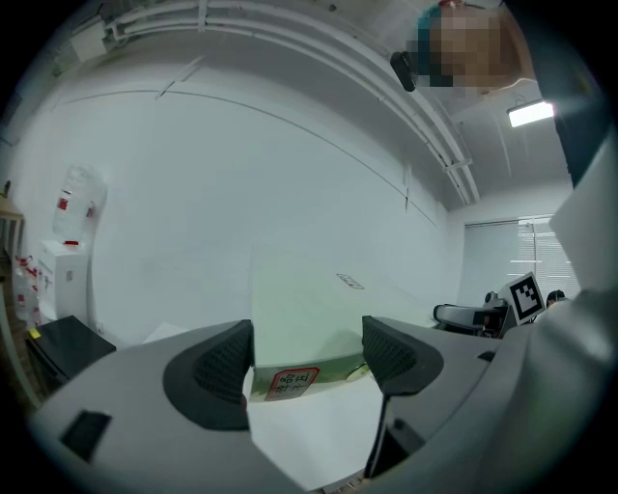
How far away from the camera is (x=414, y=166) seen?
143.4 cm

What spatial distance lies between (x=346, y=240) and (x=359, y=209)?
0.903 ft

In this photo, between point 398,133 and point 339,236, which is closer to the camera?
point 339,236

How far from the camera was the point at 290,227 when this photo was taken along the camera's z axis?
2.845 feet

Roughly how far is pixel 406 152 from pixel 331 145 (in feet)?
3.74

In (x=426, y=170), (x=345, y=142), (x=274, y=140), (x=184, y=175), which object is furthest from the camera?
(x=426, y=170)

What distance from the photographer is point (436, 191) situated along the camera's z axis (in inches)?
64.57

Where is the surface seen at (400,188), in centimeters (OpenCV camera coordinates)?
(91.4, -59.4, 127.3)

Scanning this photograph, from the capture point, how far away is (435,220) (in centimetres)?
157.0

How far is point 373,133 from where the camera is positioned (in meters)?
1.19

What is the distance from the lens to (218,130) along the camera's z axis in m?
0.69

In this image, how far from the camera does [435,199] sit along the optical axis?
1607mm

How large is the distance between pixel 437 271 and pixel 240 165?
7.990 feet

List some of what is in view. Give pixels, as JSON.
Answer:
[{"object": "folder", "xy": [309, 310]}]

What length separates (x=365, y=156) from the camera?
1112mm

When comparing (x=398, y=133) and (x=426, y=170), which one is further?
(x=426, y=170)

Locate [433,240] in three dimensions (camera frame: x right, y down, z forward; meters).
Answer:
(1.559, -0.084, 1.517)

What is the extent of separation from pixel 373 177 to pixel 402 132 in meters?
1.01
